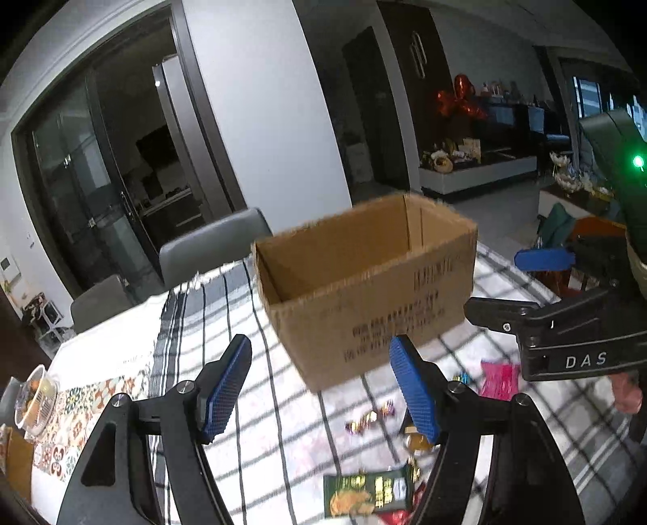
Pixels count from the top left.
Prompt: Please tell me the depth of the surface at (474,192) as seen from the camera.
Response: about 231 cm

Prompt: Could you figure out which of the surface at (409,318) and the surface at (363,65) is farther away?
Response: the surface at (363,65)

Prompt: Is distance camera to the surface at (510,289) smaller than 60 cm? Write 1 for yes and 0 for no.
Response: 1

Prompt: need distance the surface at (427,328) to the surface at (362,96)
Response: about 347 cm

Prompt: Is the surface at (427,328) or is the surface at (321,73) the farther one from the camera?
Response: the surface at (321,73)

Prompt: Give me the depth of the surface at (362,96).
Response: about 268 cm

